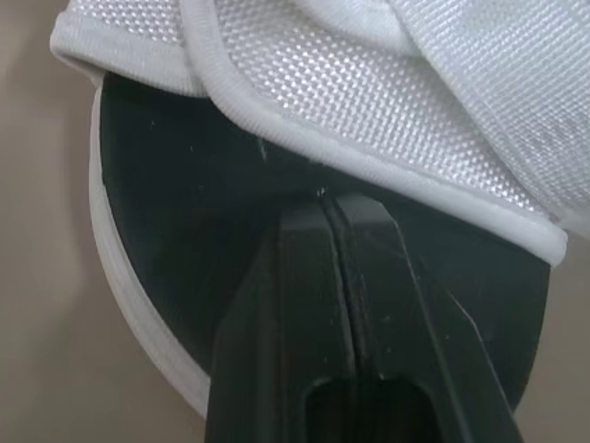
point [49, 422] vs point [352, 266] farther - Point [49, 422]
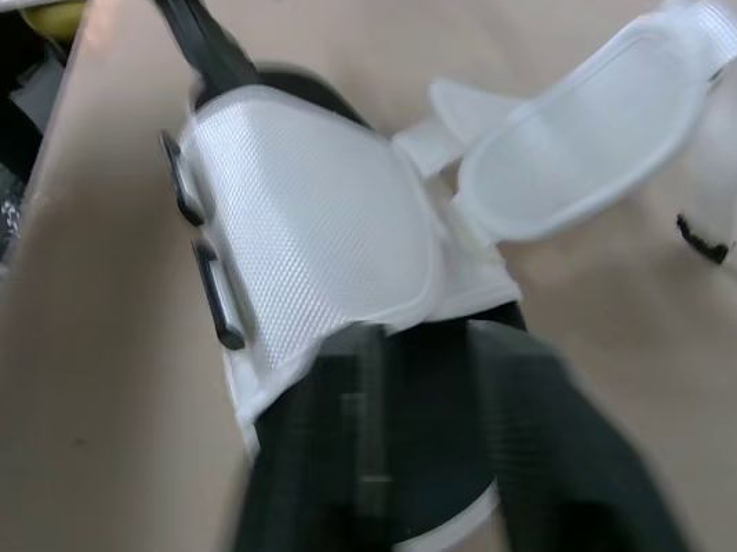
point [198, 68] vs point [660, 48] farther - Point [198, 68]
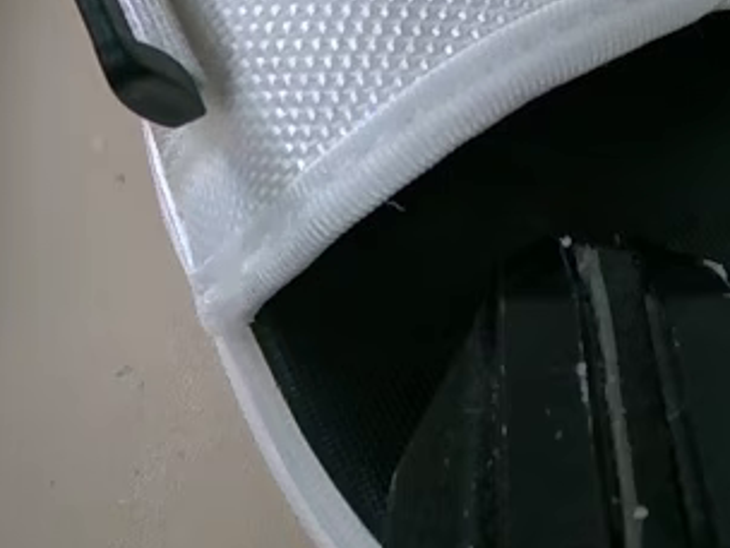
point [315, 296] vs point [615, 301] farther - Point [315, 296]
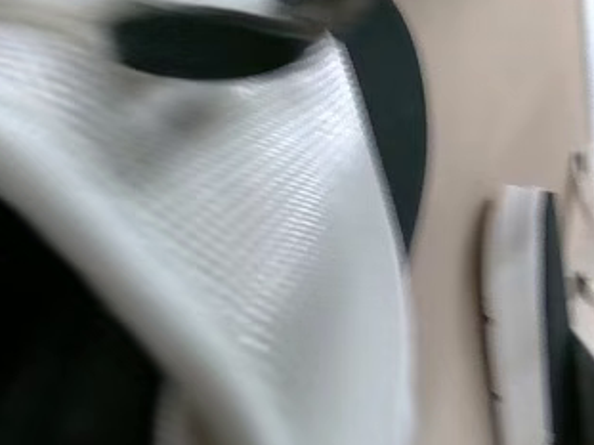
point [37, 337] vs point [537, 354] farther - Point [537, 354]
